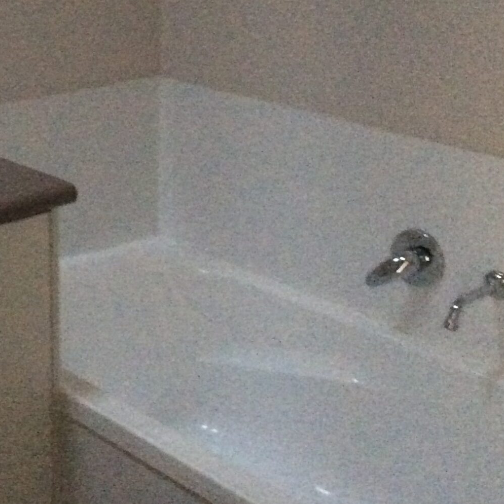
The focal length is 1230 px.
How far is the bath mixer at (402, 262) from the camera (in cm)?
243.7
